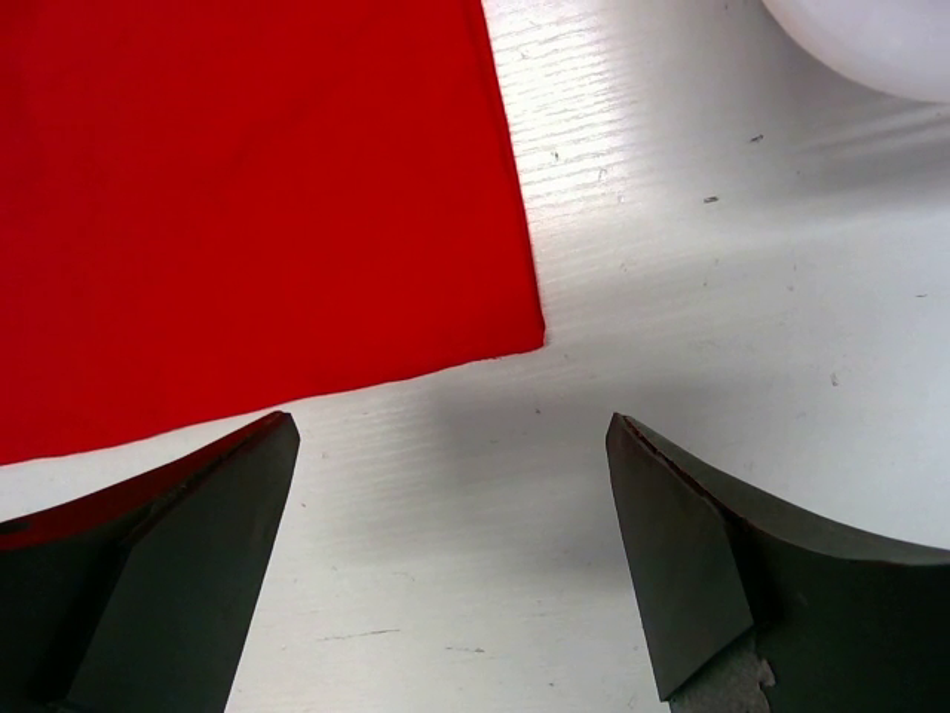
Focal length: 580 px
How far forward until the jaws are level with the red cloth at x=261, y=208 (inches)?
3.6 inches
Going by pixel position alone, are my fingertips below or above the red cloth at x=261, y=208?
below
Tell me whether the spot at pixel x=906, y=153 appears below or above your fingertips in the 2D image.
above
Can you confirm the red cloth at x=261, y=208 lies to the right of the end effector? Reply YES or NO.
NO
